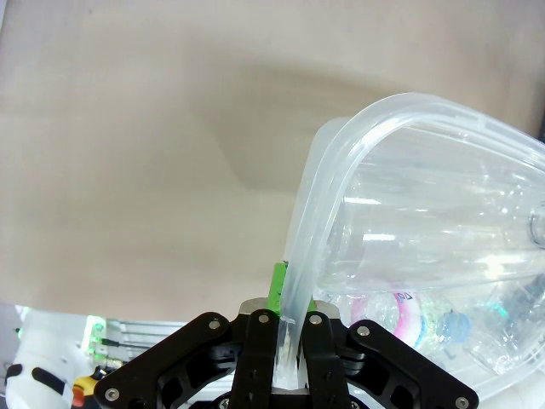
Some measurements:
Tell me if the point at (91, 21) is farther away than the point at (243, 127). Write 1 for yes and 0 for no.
0
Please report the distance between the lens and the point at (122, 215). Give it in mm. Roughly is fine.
~265 mm
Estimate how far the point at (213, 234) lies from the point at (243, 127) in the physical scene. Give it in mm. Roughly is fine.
~109 mm
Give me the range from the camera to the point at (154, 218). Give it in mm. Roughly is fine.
~277 mm
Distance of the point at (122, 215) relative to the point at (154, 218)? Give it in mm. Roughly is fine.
~31 mm
